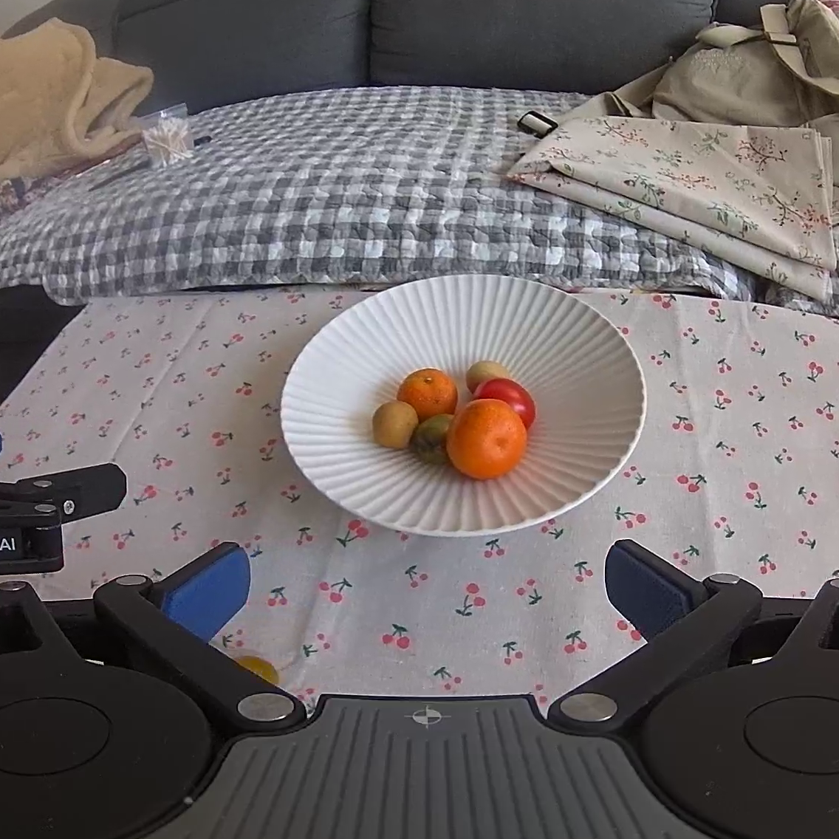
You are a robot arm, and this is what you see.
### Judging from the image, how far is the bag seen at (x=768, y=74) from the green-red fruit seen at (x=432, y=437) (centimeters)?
Best guess: 63.5 centimeters.

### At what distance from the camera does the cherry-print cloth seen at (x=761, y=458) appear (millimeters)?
About 303 millimeters from the camera.

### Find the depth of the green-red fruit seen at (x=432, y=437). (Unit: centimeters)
I'd say 30.6 centimeters.

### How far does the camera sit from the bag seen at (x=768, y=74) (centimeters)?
Roughly 49.3 centimeters.

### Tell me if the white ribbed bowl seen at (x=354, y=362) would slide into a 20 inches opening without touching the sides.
yes

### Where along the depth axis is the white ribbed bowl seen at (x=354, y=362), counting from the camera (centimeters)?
It's 36.3 centimeters away.

